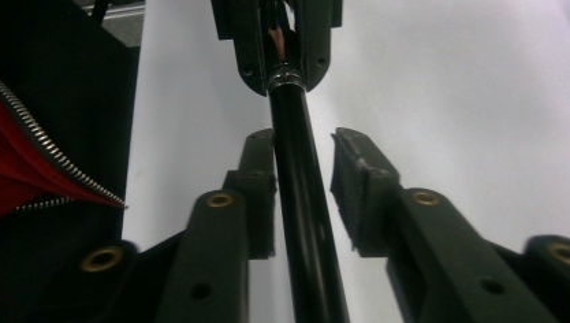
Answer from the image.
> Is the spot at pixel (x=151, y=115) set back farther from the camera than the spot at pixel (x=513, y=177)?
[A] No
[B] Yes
B
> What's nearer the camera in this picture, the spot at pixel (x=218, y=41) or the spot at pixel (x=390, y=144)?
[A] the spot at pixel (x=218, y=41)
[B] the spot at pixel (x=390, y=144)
B
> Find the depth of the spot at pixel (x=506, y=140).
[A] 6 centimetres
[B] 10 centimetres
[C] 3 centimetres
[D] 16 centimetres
D
